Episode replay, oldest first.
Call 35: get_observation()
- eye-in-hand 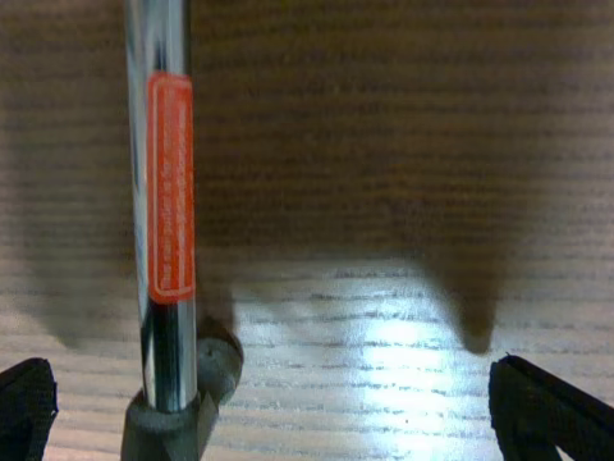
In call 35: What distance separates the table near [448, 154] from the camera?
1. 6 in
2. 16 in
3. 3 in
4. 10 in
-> 3
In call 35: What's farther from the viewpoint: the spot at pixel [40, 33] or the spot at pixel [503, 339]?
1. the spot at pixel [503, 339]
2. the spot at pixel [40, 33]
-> 1
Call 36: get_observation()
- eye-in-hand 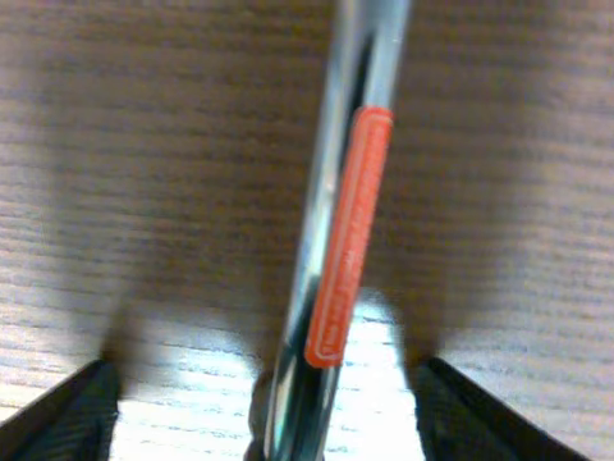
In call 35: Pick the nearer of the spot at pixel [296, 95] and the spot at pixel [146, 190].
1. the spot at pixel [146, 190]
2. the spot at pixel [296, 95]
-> 1
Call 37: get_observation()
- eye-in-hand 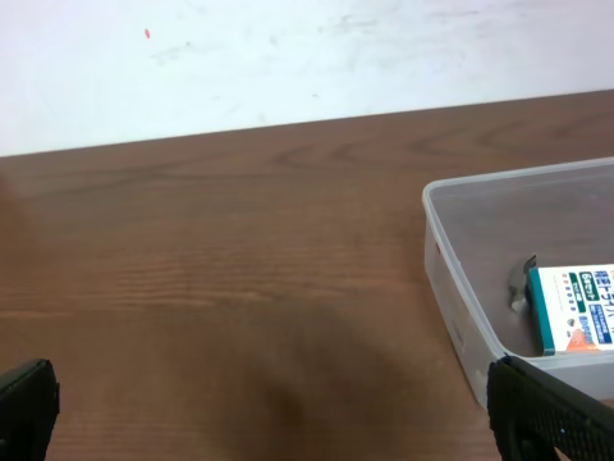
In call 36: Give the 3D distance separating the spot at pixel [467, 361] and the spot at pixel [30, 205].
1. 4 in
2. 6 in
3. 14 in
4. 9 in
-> 1
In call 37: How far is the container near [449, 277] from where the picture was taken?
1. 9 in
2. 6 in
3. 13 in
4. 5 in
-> 3
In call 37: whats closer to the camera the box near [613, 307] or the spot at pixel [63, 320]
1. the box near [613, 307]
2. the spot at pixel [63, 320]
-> 1
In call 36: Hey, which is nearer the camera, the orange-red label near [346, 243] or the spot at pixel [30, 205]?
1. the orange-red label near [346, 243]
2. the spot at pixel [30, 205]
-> 1
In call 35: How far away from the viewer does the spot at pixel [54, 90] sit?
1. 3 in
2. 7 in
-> 1
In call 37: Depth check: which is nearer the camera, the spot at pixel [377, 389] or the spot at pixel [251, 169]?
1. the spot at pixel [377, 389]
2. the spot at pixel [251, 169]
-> 1
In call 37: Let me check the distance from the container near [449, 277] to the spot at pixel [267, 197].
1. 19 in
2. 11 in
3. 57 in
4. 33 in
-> 2
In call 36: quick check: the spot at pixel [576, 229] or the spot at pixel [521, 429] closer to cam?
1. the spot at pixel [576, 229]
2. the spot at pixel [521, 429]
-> 2
